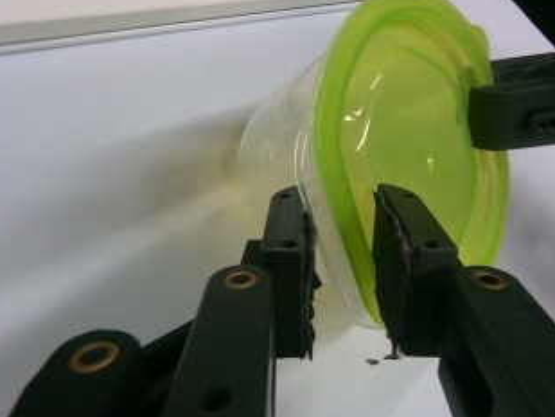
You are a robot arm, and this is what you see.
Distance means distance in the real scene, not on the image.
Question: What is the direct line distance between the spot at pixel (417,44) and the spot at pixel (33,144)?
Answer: 13.8 centimetres

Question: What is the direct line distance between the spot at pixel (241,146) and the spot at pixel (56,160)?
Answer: 7.2 centimetres

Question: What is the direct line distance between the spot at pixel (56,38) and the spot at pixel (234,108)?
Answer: 7.6 centimetres

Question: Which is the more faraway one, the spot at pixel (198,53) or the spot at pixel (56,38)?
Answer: the spot at pixel (198,53)

